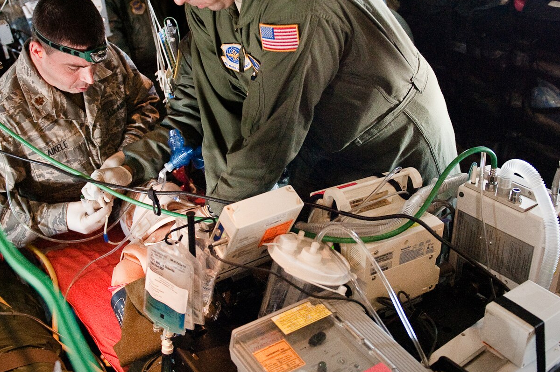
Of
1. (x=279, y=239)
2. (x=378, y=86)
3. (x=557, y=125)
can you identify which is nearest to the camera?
(x=279, y=239)

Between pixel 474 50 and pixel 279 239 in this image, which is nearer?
pixel 279 239

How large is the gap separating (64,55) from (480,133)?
10.6 feet

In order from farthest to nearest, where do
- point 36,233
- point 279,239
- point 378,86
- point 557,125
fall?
point 557,125
point 36,233
point 378,86
point 279,239

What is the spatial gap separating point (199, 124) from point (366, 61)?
0.95 m

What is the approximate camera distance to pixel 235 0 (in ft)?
6.86

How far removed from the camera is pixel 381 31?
198 cm

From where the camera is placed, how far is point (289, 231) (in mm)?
1524

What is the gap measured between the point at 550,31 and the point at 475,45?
602 mm

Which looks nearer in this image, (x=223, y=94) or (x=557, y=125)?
(x=223, y=94)

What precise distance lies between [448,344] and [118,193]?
3.24 ft

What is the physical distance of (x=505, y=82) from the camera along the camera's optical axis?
4.12 metres

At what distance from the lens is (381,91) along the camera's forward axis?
205cm

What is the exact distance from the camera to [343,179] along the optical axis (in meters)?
2.34

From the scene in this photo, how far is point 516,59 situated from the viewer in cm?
399

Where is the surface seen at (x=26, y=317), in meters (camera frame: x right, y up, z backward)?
(-1.06, -0.55, -2.42)

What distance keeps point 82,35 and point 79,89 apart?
0.93 feet

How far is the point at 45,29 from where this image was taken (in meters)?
2.33

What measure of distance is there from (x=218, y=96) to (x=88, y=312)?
3.36 ft

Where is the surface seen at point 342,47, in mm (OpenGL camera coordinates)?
(214, 478, -1909)

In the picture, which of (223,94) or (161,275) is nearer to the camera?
(161,275)

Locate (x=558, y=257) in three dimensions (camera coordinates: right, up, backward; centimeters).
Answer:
(72, -18, -147)

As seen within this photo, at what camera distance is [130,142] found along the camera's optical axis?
279 centimetres
